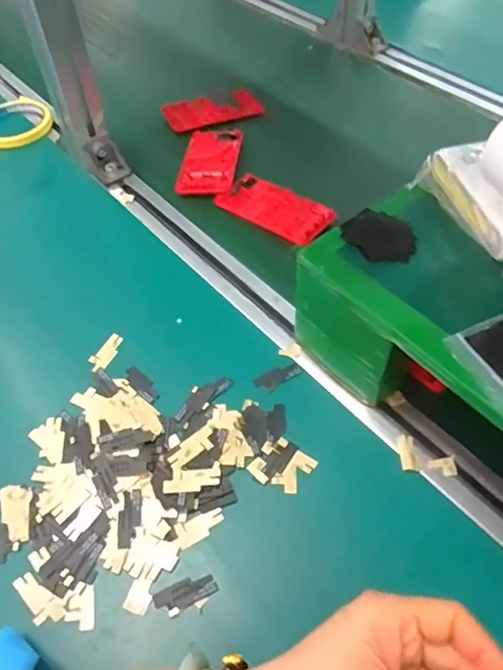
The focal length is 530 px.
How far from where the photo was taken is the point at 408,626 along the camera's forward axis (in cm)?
25.3

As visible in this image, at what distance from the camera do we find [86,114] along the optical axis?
569 mm

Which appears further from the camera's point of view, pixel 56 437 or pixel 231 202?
pixel 231 202

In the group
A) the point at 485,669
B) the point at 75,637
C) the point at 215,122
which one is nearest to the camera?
the point at 485,669

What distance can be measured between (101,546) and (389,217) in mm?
305

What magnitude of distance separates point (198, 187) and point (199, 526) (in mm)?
360

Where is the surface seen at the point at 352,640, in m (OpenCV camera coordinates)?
(0.048, 0.144, 0.252)

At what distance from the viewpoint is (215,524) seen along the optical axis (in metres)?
0.370

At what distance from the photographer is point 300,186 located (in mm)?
641

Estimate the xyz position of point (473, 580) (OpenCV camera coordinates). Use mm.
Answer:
(145, 161, 348)

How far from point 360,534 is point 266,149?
0.475m

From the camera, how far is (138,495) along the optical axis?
0.380 m

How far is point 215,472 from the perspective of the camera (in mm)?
387

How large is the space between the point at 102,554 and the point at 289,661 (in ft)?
0.513

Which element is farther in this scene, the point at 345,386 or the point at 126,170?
the point at 126,170

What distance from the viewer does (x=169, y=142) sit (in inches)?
26.32

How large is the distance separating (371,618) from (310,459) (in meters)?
0.145

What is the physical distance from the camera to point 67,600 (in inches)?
13.49

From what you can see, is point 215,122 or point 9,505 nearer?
point 9,505

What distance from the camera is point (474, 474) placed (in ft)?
1.258

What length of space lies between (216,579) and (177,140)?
527mm

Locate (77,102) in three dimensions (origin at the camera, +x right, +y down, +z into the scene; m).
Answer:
(-0.182, -0.242, 0.556)

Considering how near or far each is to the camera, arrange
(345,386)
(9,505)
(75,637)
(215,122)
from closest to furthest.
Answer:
(75,637), (9,505), (345,386), (215,122)
